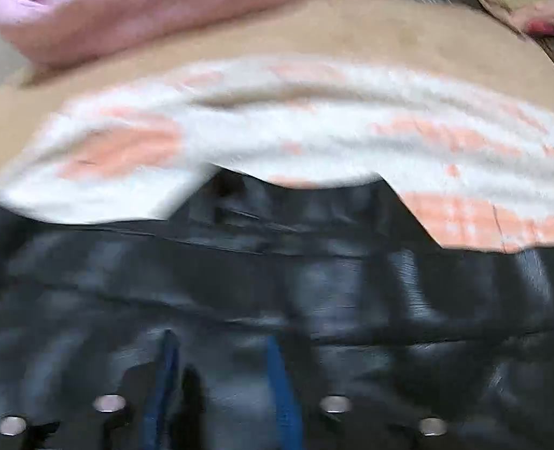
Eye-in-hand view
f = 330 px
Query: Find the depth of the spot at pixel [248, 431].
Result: Roughly 4.2 in.
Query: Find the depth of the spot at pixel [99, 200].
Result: Roughly 10.4 in.
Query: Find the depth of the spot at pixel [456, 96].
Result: Roughly 13.9 in.
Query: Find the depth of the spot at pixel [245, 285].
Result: Roughly 5.9 in.
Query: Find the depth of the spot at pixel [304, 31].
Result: Roughly 24.0 in.
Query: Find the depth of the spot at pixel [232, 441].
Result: Roughly 4.1 in.
